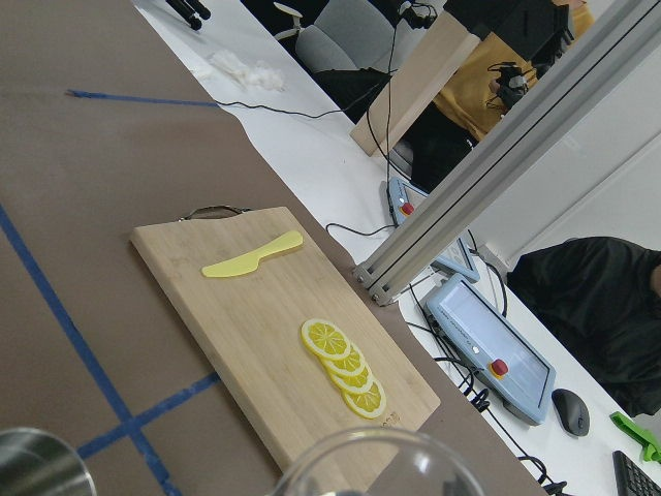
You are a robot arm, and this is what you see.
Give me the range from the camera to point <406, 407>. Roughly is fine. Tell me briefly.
54 cm, roughly.
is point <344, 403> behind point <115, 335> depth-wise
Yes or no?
Yes.
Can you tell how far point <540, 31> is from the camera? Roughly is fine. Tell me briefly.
About 105 cm from the camera.
